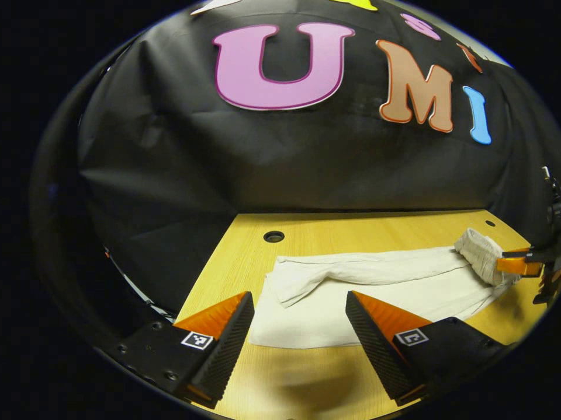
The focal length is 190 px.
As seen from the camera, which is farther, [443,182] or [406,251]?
[443,182]

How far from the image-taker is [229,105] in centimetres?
34.9

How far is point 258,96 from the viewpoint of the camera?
1.092 ft

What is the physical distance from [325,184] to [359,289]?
315mm

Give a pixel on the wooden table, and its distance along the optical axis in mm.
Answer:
(336,227), 502 mm

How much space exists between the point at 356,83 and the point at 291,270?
49.0 centimetres

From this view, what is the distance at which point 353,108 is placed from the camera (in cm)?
34.9

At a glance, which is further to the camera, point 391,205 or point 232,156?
point 391,205

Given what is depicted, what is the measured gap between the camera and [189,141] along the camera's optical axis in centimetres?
40.4

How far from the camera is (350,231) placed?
1.569 ft

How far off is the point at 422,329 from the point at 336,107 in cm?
44.7

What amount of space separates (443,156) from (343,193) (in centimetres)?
38.5

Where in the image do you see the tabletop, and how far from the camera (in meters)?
(273, 236), 0.481 meters

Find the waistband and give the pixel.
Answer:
(479, 254)

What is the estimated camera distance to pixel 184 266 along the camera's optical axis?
573 mm

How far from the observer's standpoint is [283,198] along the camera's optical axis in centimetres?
52.1

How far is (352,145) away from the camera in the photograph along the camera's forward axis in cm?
40.8

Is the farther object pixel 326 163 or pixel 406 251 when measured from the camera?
pixel 326 163

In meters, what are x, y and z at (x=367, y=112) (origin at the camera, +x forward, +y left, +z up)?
(0.353, -0.198, 0.268)

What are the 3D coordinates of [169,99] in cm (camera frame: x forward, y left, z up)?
(32.8, 29.1, 31.3)
